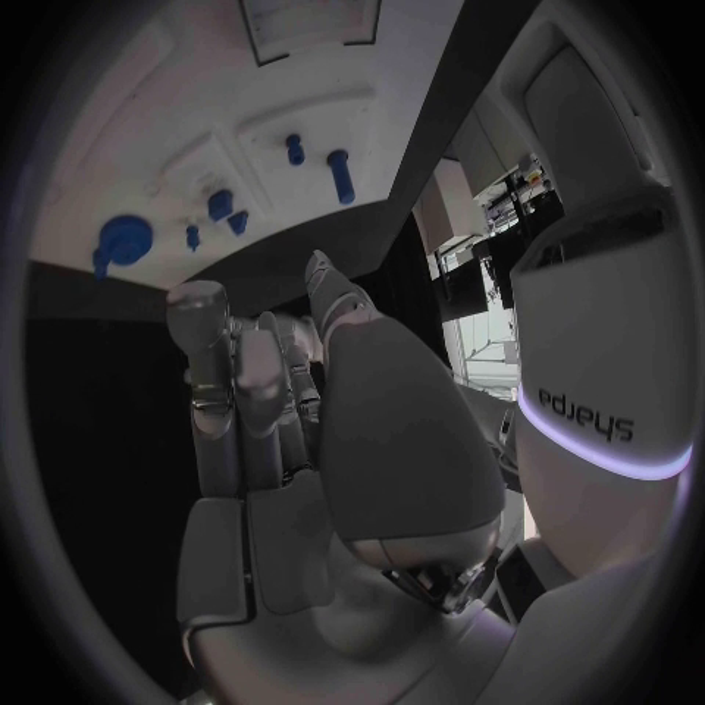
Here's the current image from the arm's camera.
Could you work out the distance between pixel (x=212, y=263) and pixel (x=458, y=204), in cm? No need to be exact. 154cm
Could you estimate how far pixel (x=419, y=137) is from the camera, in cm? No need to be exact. 16cm
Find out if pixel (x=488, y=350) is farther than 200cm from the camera yes
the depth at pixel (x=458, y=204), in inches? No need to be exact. 45in
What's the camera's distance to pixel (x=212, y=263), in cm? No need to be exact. 26cm
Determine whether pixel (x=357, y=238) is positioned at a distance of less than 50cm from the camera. yes
